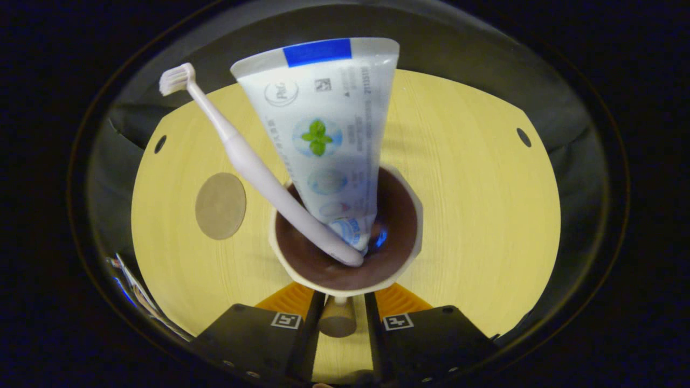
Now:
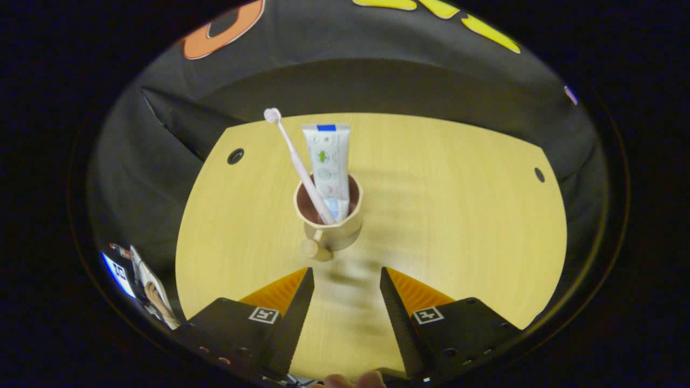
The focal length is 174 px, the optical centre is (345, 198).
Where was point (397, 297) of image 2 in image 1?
on the gripper
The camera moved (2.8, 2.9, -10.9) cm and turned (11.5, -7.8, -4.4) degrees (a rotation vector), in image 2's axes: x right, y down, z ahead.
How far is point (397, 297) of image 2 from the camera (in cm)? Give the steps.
Same point in image 1: it moves with the camera, so can't triangulate
Estimated depth ≈ 9.2 cm
